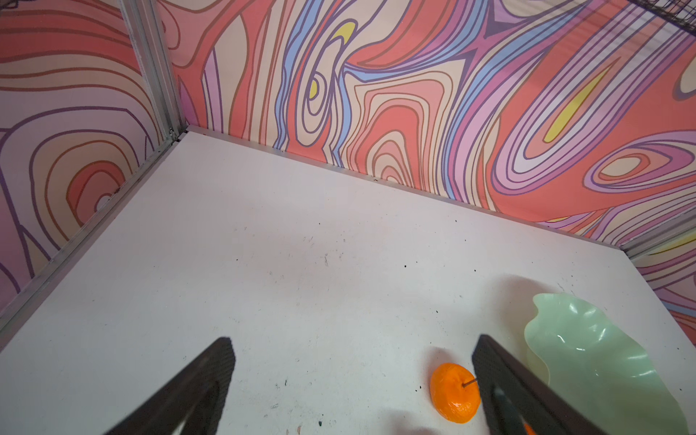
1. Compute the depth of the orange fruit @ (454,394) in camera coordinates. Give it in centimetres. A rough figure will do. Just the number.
29
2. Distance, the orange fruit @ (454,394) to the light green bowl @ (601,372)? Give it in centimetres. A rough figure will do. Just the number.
30
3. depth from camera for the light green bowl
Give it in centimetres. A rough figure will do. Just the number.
39
